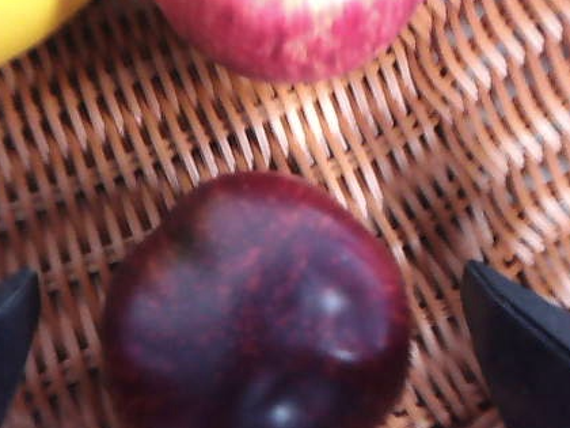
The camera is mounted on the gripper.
[request] How far must I push the gripper forward so the fingertips line up with the wicker basket located at (567, 148), in m? Leave out the unit.
[reply] 0.030
[request] Determine the left-right offset of the wicker basket located at (567, 148) from the fingertips. (Unit: m) Leave out the unit. Use signs: + is right.
[reply] 0.073
[request] Up or down from the gripper's aim in the wrist cam: how far to the wicker basket located at (567, 148), in m? Leave out the unit. Count up as positive.
[reply] 0.017
